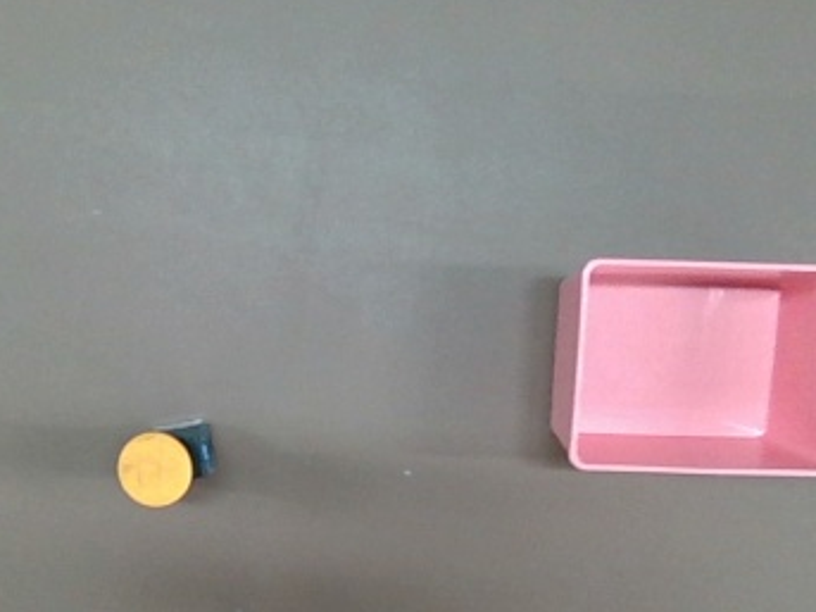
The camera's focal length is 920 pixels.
Operator: False or true: the pink bin at (693, 365) is not smaller than the yellow button at (153, 460) in real life?
Robot: true
Operator: Scanning the photo from its right edge to its left, does the centre come after or before the yellow button at (153, 460)?
Robot: before
Operator: If a label said the yellow button at (153, 460) is longer than the pink bin at (693, 365), would the label be inaccurate?
Robot: yes
Operator: Poking the yellow button at (153, 460) so it moves away from the image's vertical centre line: left or right side?
Robot: right
